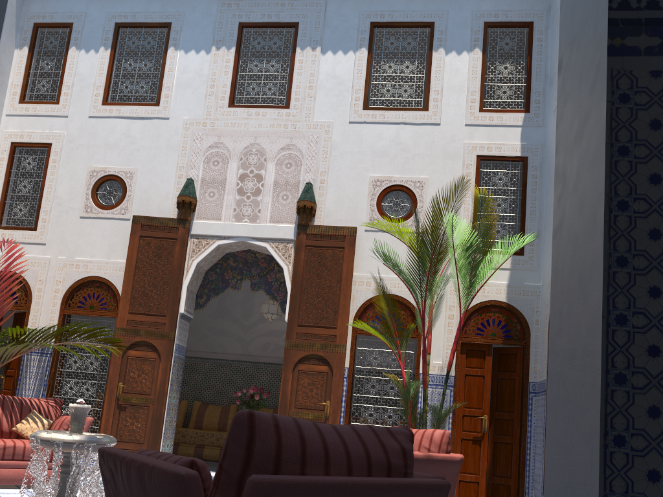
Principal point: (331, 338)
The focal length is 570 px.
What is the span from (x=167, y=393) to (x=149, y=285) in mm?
1062

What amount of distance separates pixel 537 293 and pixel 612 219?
4847 millimetres

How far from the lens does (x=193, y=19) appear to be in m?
6.04

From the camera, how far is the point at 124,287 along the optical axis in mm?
5507

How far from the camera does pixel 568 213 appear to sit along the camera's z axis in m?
0.51

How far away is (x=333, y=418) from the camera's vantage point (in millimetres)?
5105

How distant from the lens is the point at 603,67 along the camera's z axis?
0.44m

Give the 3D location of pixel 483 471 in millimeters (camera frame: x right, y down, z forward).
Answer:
(1336, 1169, 4969)

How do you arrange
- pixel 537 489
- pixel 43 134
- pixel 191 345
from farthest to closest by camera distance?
pixel 191 345, pixel 43 134, pixel 537 489

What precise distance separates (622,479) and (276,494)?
29.1 inches

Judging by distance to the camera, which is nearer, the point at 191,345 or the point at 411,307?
the point at 411,307

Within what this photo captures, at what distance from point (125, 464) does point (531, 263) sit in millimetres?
4572

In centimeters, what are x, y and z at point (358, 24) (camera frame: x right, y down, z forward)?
(27, -320, 578)

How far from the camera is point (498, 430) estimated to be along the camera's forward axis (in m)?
5.11

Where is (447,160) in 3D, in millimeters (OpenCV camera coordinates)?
(1116, -1709, 5446)

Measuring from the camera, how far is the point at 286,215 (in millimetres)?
5542

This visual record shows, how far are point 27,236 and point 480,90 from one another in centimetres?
479

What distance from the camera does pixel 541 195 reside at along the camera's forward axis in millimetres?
5280

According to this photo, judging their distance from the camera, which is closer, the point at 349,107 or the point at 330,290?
the point at 330,290

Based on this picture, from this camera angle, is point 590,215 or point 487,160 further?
point 487,160

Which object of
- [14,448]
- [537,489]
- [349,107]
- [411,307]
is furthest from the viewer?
[349,107]

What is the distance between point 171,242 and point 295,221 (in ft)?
4.06

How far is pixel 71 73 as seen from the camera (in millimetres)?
6100
